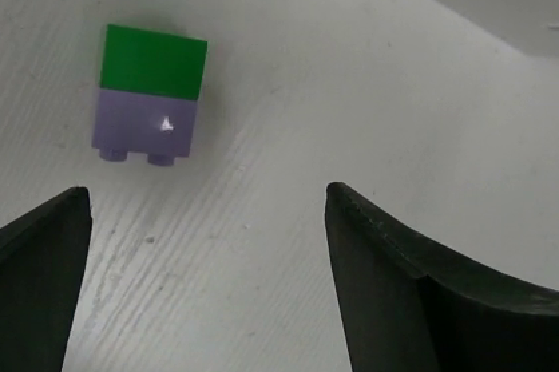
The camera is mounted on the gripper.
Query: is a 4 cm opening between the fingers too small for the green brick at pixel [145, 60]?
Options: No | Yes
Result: No
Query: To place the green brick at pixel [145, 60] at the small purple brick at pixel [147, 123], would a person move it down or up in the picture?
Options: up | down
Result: down
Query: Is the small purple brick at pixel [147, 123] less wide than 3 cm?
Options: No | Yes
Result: Yes
